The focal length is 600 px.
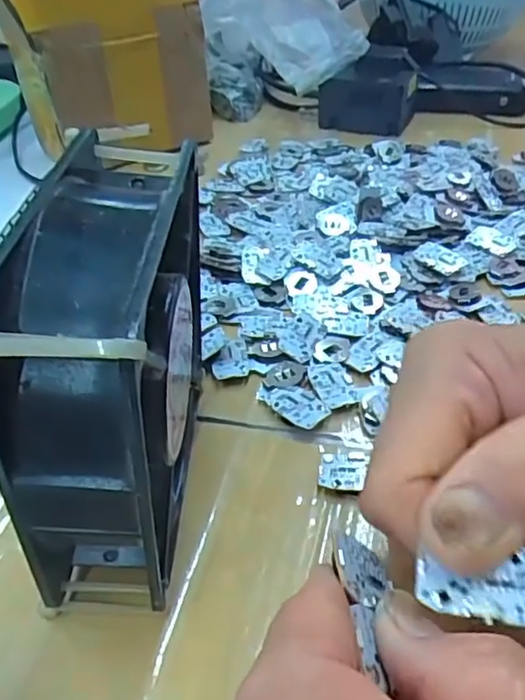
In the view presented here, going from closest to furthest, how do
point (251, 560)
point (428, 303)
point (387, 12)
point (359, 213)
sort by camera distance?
point (251, 560) → point (428, 303) → point (359, 213) → point (387, 12)

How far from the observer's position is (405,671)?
0.116m

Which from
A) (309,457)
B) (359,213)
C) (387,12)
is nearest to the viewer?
(309,457)

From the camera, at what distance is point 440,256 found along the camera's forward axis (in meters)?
0.345

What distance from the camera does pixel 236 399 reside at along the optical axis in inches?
11.08

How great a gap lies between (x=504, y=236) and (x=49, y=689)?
1.090 feet

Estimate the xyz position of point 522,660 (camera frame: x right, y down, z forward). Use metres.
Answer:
(0.050, 0.060, 0.109)

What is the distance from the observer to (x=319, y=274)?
339 millimetres

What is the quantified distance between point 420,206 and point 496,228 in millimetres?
51

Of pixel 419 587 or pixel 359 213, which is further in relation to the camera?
pixel 359 213

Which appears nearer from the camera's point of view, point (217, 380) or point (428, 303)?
point (217, 380)

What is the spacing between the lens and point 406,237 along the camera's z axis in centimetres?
36.2

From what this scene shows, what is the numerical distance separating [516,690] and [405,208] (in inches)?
12.94

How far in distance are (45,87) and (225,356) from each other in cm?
27.1

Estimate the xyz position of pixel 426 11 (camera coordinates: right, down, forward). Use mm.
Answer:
(174, -355, 642)

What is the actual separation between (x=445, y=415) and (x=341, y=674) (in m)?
0.077

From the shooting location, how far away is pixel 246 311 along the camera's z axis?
12.81 inches

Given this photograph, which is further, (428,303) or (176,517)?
(428,303)

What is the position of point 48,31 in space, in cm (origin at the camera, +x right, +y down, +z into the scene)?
(-13.8, -20.5, 40.9)

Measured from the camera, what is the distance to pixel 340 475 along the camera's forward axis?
0.236 metres

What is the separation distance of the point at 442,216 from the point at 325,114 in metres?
0.220

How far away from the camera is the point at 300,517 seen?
22.9cm

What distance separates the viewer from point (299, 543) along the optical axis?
0.719 feet
